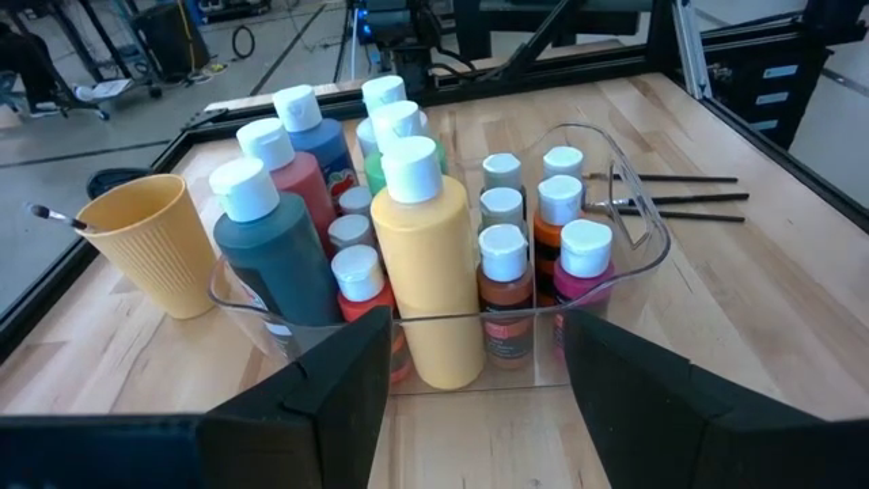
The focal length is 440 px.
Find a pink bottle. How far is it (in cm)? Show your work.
Pixel: (264, 137)
Opposite edges: (252, 122), (333, 221)
Size in the image = √((333 - 252)² + (221 - 122)²) = 128 px
Real size ≈ 7.6 cm
Distance from the camera = focal length × real size / size in the image = 440 × 7.6 / 128 = 26.1 cm
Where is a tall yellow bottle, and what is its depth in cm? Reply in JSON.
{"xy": [421, 216], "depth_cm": 20.6}
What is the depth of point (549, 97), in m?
0.634
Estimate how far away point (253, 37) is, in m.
4.309
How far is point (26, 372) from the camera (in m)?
0.361
